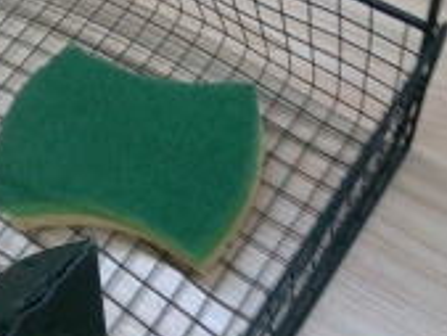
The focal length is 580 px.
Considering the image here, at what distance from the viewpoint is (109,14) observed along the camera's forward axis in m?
0.303

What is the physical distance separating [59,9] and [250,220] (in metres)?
0.153

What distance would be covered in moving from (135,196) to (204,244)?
0.102 ft

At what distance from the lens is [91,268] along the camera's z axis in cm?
8.7

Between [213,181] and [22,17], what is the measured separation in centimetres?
15.0

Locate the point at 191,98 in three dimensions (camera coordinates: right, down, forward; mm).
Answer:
(-11, -27, 237)

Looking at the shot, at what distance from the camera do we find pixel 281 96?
266mm

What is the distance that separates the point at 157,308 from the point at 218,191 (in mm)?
51

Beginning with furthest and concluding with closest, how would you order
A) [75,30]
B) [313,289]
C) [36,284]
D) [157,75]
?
[75,30], [157,75], [313,289], [36,284]

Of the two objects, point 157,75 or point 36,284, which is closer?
point 36,284

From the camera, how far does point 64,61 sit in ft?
0.831

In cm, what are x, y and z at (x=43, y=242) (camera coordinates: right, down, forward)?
(-7.2, 3.1, 24.5)

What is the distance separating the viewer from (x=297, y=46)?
0.279 metres

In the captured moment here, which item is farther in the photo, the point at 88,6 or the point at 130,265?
the point at 88,6

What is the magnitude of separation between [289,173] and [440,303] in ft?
0.270

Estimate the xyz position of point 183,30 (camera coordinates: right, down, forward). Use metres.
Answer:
(-0.018, -0.066, 0.292)

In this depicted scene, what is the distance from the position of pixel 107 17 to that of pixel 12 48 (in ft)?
0.155

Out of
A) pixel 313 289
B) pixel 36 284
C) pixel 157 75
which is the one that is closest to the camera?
pixel 36 284

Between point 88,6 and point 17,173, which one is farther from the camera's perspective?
point 88,6

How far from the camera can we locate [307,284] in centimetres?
21.3

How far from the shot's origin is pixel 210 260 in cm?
21.8

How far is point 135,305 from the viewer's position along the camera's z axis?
0.741 ft

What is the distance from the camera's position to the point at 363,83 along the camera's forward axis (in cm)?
26.2
